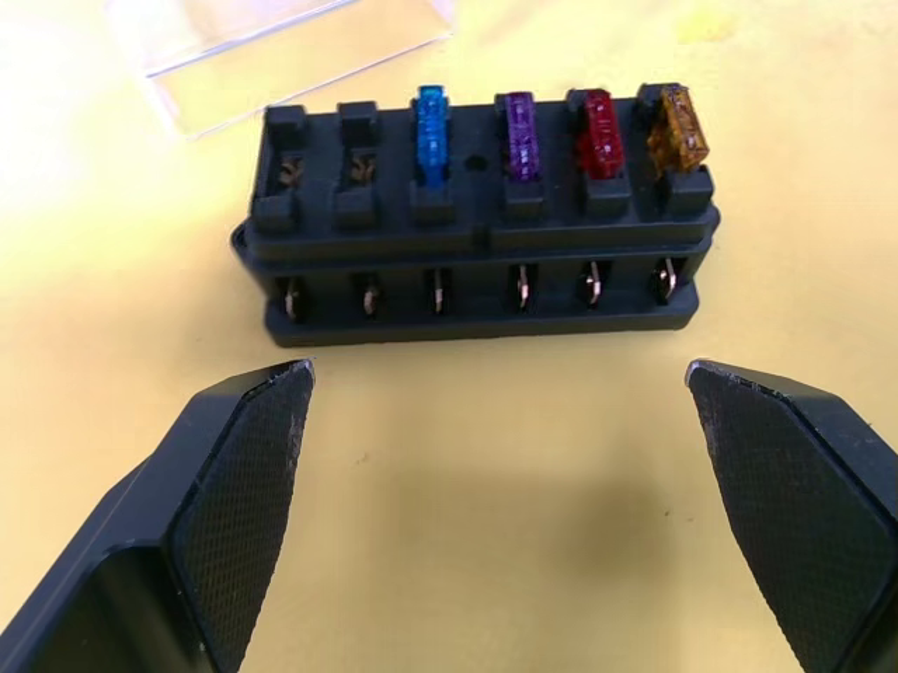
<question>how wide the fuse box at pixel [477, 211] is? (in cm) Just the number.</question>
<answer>5.0</answer>
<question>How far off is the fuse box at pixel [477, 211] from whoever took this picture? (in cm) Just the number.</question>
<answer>10.8</answer>
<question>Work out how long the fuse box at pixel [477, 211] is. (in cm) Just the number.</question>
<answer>9.1</answer>
